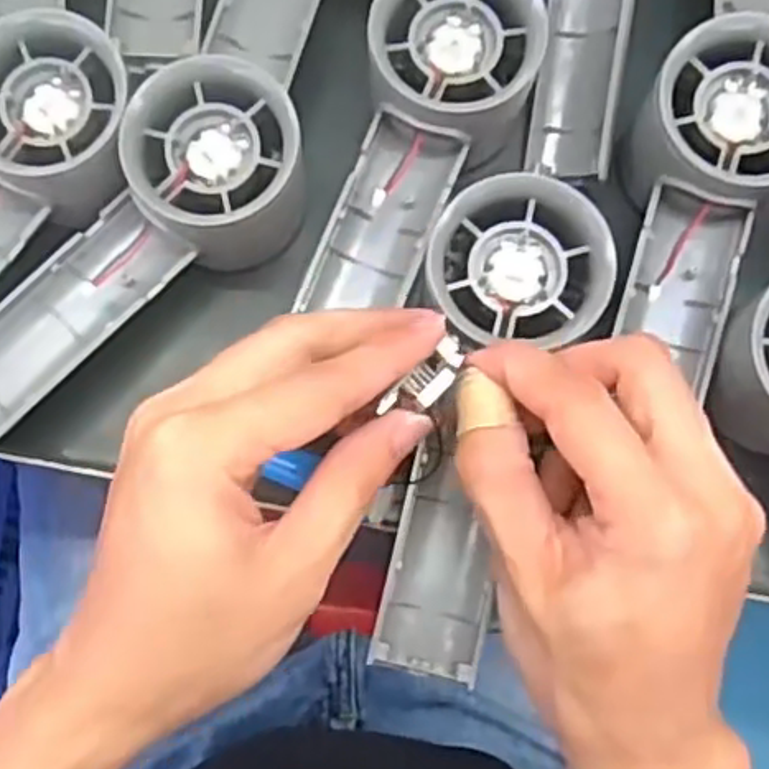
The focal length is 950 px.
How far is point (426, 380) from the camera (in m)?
0.28
